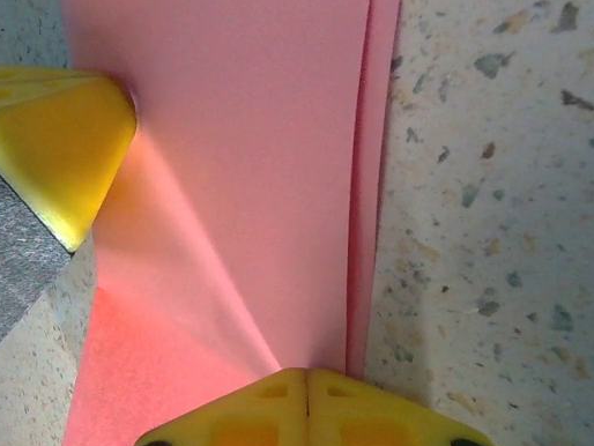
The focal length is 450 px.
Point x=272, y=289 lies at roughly 95 mm from the camera.
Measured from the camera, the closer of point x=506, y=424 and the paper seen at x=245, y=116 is point x=506, y=424.
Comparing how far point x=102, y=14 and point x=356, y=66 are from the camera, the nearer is point x=356, y=66.
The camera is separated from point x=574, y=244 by 58 mm.
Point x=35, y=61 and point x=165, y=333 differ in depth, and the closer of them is point x=165, y=333.
